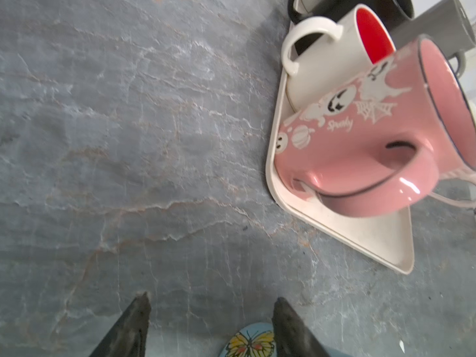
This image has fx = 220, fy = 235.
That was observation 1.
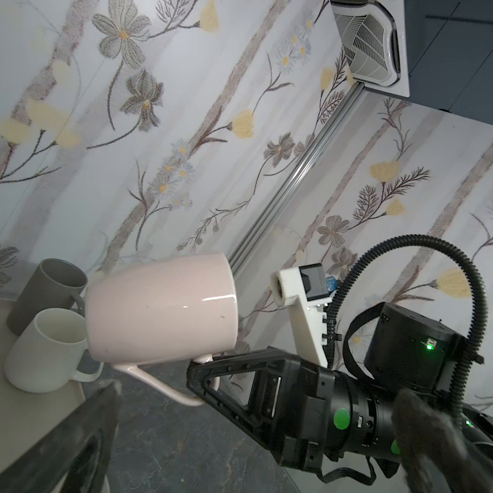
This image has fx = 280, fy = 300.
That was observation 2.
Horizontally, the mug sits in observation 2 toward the left.
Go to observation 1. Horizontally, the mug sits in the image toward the right.
